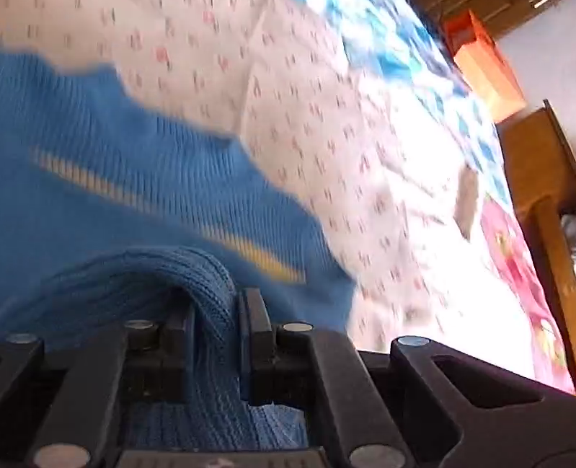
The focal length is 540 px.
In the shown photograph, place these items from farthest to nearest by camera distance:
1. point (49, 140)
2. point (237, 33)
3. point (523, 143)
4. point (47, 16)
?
point (523, 143), point (237, 33), point (47, 16), point (49, 140)

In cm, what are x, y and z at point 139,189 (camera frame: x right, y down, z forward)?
(-9.0, -2.7, 31.8)

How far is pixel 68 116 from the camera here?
11.48 inches

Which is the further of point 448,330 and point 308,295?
point 448,330

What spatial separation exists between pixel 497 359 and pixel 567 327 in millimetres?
839

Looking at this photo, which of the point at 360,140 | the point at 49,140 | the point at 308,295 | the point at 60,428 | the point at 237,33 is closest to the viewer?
the point at 60,428

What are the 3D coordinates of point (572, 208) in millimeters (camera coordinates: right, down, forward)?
(938, -58, 1588)

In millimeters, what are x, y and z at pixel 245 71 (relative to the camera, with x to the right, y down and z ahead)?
(-38, -149, 480)

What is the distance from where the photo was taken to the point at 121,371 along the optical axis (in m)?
0.09

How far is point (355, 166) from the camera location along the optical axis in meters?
0.57

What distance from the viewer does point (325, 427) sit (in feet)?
0.25

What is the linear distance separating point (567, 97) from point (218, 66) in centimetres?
220.9

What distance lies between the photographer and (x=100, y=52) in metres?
0.35

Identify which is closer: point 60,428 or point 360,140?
point 60,428

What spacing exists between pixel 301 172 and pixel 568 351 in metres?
1.20

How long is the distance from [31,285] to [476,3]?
288.3 centimetres

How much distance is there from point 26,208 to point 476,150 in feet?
3.27

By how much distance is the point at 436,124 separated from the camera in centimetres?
86.0

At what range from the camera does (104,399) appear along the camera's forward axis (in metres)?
0.07

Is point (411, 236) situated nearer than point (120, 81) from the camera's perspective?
No

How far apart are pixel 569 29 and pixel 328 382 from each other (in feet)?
8.96

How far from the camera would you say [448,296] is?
63.5 centimetres

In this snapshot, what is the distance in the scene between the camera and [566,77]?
218.4 centimetres
